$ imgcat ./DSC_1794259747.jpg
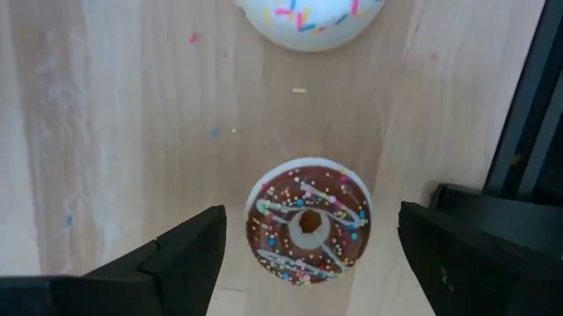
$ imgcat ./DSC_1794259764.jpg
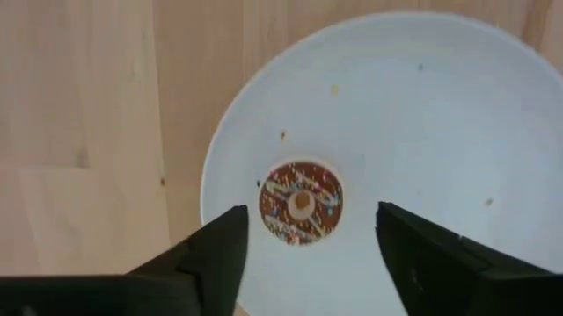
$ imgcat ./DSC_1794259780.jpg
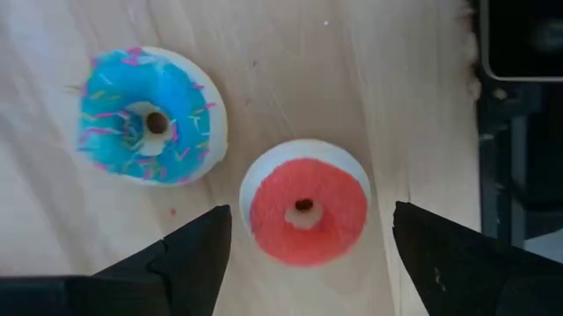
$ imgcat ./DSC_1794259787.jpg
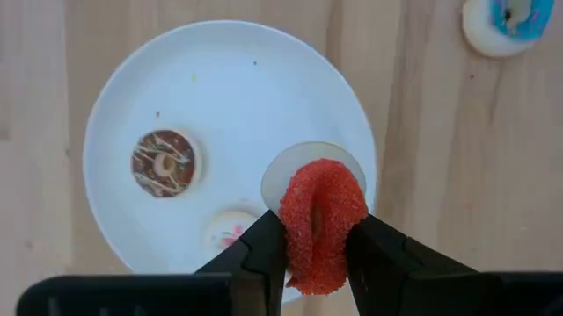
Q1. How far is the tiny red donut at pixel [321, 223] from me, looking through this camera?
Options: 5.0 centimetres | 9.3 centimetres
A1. 9.3 centimetres

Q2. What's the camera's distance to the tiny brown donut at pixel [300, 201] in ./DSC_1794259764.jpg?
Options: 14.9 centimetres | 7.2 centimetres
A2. 14.9 centimetres

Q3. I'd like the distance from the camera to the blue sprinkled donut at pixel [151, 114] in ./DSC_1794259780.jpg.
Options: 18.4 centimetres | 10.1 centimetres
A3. 10.1 centimetres

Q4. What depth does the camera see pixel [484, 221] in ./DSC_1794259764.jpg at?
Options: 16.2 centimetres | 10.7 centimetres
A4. 16.2 centimetres

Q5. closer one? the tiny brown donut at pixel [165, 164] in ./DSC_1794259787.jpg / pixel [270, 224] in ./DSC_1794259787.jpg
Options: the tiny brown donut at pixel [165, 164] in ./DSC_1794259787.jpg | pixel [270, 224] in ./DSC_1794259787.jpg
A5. pixel [270, 224] in ./DSC_1794259787.jpg

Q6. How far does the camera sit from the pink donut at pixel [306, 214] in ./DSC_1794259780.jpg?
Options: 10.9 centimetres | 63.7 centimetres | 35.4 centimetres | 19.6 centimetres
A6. 10.9 centimetres

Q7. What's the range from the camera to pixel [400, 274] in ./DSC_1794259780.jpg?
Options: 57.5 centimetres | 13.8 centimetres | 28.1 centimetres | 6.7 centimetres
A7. 13.8 centimetres

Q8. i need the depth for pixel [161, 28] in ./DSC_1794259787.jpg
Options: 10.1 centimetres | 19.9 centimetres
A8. 19.9 centimetres

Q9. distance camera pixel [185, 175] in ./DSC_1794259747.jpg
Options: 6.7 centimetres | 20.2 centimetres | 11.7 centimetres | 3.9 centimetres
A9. 11.7 centimetres

